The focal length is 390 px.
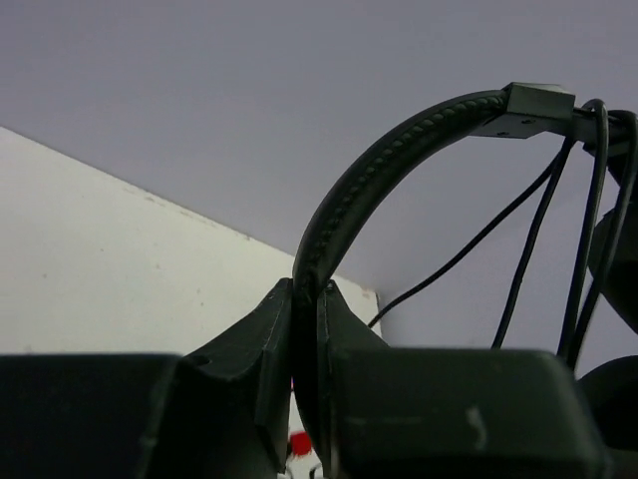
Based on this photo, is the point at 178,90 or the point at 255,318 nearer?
the point at 255,318

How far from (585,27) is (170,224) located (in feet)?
2.453

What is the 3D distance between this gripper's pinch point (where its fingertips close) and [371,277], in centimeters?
91.8

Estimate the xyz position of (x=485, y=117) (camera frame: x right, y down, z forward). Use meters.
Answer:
(0.056, -0.044, 0.132)

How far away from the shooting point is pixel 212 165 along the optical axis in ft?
2.422

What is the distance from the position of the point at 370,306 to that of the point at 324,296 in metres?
0.960

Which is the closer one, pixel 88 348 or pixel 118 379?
pixel 118 379

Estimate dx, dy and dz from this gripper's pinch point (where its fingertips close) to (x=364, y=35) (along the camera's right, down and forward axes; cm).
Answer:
(6.5, -30.9, 39.2)

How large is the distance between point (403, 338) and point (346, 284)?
22.1cm

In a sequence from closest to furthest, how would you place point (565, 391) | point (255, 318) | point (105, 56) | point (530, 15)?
1. point (565, 391)
2. point (255, 318)
3. point (530, 15)
4. point (105, 56)

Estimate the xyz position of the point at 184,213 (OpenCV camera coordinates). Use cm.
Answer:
(-28.1, -6.5, 79.8)

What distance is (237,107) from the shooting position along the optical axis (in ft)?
2.093

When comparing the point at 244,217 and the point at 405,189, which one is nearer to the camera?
the point at 405,189

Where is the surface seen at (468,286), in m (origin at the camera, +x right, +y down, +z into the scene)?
(0.365, 0.105, 0.968)

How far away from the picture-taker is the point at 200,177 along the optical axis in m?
0.761

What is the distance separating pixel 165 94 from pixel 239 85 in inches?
4.76

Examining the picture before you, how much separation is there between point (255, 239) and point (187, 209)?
0.170 m

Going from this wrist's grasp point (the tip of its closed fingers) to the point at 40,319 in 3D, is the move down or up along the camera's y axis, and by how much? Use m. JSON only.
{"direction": "down", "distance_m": 0.090}

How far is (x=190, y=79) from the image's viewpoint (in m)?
0.596

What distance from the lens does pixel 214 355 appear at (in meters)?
0.079

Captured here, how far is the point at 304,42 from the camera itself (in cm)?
55.0

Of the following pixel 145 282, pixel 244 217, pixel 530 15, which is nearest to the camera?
pixel 530 15

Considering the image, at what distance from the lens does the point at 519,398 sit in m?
0.032

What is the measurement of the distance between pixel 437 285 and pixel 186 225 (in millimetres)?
654

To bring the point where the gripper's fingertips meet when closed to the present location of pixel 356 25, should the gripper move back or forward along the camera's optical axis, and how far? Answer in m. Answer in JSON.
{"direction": "forward", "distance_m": 0.380}

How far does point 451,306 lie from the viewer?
98.8cm

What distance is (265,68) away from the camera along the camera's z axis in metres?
0.583
